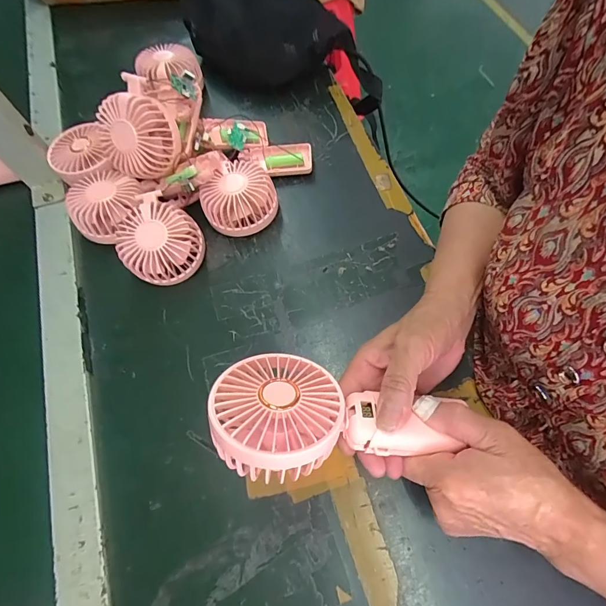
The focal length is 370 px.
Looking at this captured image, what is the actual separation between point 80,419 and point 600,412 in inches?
16.97

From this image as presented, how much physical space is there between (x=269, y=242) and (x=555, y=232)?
309 mm

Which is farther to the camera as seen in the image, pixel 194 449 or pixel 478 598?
pixel 194 449

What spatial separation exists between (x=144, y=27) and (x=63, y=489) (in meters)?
0.710

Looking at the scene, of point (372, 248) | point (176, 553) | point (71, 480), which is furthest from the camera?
point (372, 248)

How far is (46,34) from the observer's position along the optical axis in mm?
692

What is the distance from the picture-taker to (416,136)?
162.2cm

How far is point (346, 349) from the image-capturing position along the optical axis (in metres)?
0.376

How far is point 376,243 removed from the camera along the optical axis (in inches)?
16.94

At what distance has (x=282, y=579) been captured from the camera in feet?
0.966

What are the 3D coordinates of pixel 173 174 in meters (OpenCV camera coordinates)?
(-0.154, -0.155, 0.475)

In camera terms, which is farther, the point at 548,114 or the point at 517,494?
the point at 548,114

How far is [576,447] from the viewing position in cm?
22.9

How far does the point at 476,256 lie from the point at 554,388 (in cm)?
12.4

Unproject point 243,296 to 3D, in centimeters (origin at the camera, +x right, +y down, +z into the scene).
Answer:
(-6.4, -0.6, 42.1)

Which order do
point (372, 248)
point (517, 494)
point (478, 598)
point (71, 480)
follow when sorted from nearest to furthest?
point (517, 494)
point (478, 598)
point (71, 480)
point (372, 248)

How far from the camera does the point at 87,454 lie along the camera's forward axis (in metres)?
0.357

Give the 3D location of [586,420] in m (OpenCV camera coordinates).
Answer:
(0.183, 0.076, 0.218)

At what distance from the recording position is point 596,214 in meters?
0.196

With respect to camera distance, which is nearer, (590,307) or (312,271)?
(590,307)

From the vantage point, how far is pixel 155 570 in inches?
12.19

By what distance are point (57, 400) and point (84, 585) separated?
0.539ft

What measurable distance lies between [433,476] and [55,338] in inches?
15.68
